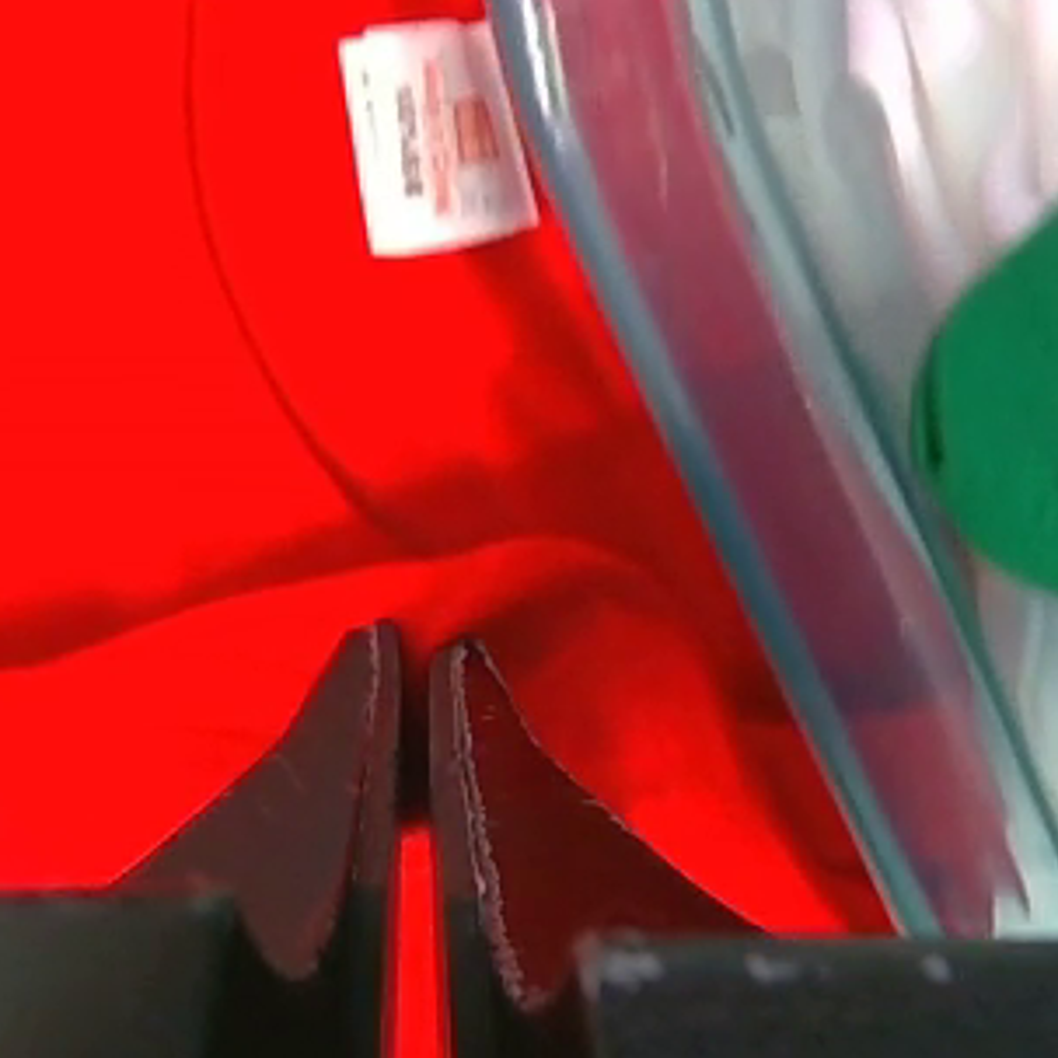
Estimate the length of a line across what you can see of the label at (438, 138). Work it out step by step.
Actual size ≈ 2.7 cm
Edges: (420, 27), (456, 247)
Size in the image = √((456 - 420)² + (247 - 27)²) = 223 px
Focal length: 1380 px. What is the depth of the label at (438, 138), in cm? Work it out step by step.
Distance from the camera = focal length · actual size / size in the image = 1380 · 2.7 / 223 = 16.7 cm
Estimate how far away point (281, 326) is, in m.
0.191
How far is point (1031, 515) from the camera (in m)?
0.102
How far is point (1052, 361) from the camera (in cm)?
9.5
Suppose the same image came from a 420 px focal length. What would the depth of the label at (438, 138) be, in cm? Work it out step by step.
Distance from the camera = focal length · actual size / size in the image = 420 · 2.7 / 223 = 5.1 cm
